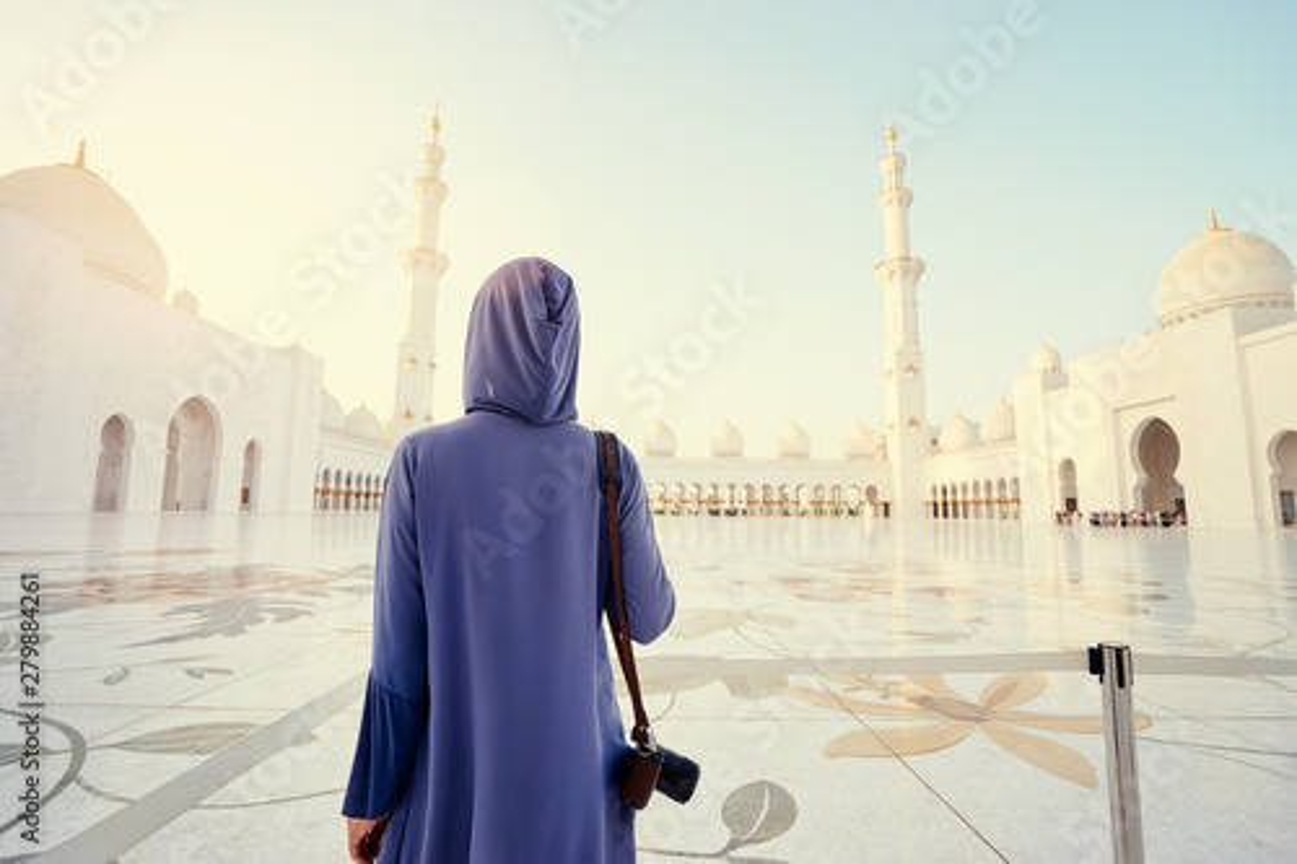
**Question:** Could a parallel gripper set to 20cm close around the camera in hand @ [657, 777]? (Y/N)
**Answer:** Y

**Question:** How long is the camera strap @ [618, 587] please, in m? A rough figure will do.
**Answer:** 0.57

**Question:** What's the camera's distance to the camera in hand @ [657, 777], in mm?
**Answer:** 1339

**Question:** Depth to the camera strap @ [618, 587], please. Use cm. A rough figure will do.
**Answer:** 134

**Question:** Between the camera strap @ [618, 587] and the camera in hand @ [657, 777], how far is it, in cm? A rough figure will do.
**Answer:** 34

